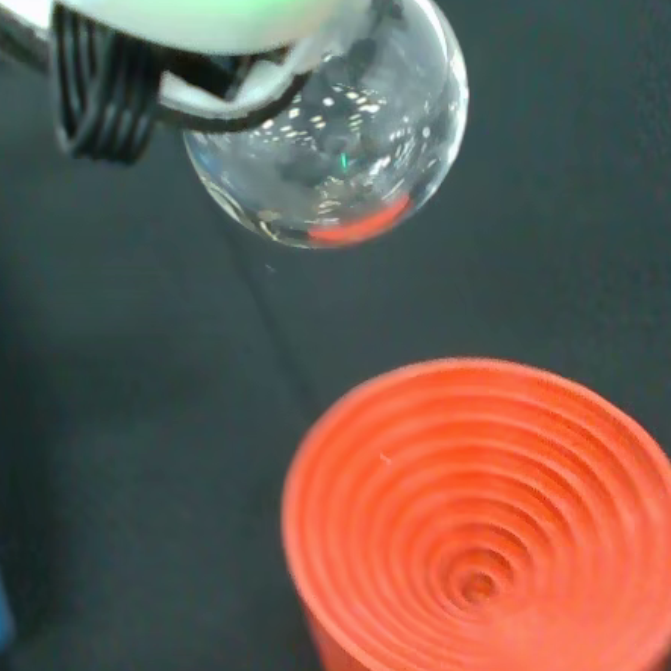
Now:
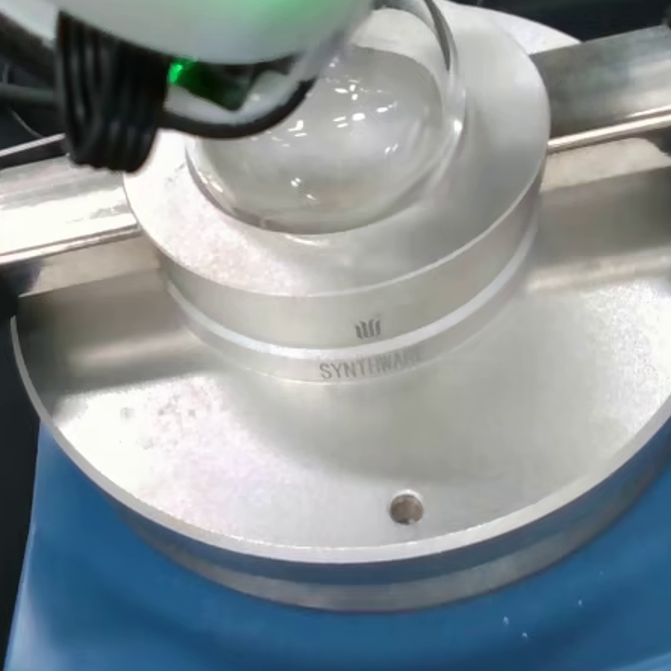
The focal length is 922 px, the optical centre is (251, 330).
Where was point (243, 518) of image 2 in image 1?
out of view
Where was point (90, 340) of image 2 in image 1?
out of view
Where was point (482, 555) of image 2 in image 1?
out of view
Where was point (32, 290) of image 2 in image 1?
out of view
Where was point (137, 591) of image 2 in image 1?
out of view
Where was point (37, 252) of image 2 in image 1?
out of view
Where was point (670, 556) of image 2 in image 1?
out of view
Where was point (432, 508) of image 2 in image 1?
out of view
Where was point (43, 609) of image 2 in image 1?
out of view
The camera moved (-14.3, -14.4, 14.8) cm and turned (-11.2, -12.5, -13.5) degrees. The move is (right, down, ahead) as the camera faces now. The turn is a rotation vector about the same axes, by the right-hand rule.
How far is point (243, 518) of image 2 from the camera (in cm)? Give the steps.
In image 1: out of view, so can't triangulate
Estimated depth ≈ 15.9 cm
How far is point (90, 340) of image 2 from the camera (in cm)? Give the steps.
In image 1: out of view, so can't triangulate
Estimated depth ≈ 18.6 cm
